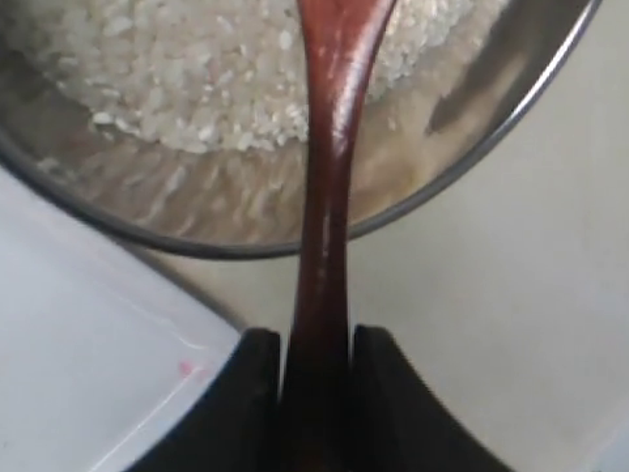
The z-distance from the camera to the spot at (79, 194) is 10.6 cm.
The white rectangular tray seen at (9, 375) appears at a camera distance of 19.0 cm.
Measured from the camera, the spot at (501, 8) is 14.8 cm away.
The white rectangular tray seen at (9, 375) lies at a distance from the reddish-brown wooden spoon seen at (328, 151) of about 13.9 cm.
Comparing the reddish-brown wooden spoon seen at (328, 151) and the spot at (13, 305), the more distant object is the spot at (13, 305).
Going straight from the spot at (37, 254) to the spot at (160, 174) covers 6.5 cm.
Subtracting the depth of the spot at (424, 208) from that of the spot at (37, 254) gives -8.3 cm.
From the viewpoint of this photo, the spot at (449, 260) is 28.5 cm away.
